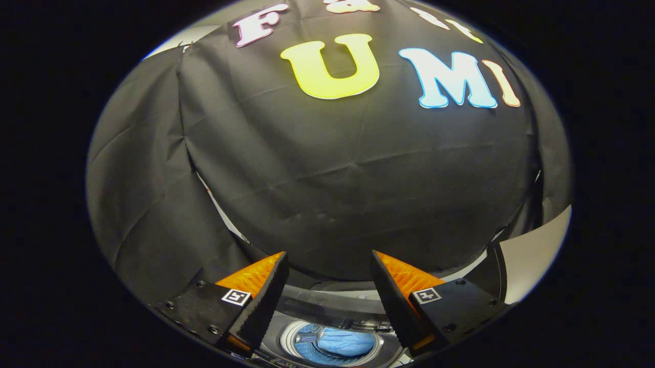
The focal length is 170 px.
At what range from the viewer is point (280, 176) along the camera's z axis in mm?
619

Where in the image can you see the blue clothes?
(347,342)

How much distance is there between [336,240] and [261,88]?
0.814 m

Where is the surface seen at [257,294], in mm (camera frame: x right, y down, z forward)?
(-44, 70, 73)

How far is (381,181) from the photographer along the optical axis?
62.5 cm

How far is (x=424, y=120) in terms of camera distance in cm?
47.3

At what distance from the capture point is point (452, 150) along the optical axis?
50.0 centimetres

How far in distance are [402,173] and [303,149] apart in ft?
1.253

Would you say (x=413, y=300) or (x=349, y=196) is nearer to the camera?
(x=413, y=300)

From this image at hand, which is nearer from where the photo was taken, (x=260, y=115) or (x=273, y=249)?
(x=260, y=115)

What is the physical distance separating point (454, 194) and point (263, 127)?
2.719ft

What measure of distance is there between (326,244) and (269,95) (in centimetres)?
77.9

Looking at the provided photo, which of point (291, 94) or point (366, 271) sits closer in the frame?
point (291, 94)

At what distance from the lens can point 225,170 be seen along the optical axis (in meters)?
0.551

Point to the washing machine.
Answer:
(327, 301)

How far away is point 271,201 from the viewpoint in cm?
65.5

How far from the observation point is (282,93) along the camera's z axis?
472 mm

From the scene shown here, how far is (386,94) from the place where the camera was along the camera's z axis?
453 millimetres

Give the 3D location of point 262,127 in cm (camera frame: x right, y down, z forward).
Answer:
(-24.8, -26.2, 52.2)
